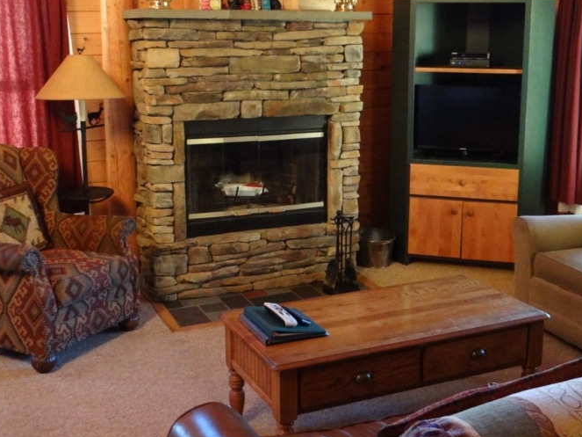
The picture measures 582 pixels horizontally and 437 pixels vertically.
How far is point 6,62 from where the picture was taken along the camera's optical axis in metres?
4.43

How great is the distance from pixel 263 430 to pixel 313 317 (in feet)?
1.64

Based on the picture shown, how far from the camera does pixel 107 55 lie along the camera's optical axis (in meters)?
4.62

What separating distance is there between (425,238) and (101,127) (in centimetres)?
221

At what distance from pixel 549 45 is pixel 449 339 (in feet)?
8.92

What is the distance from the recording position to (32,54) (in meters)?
4.46

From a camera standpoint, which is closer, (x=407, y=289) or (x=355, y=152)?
(x=407, y=289)

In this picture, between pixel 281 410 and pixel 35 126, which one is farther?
pixel 35 126

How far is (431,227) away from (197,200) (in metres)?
1.61

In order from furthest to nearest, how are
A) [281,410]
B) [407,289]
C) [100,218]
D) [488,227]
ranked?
1. [488,227]
2. [100,218]
3. [407,289]
4. [281,410]

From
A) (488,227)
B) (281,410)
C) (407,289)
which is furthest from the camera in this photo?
(488,227)

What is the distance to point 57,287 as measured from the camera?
3.74 meters

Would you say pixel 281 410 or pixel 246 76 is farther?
pixel 246 76

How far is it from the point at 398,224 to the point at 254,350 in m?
2.70

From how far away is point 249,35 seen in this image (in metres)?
4.49

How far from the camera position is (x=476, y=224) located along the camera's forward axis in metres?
5.14

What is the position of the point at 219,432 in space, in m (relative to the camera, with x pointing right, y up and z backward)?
(-0.17, -0.51, -1.95)

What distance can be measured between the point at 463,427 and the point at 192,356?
8.47 ft

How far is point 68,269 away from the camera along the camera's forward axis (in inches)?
151

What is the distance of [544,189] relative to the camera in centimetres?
520

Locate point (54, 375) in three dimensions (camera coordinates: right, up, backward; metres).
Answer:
(-1.07, -0.71, -3.67)

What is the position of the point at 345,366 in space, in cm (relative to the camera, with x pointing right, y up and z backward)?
(19, -51, -278)

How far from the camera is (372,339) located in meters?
2.85
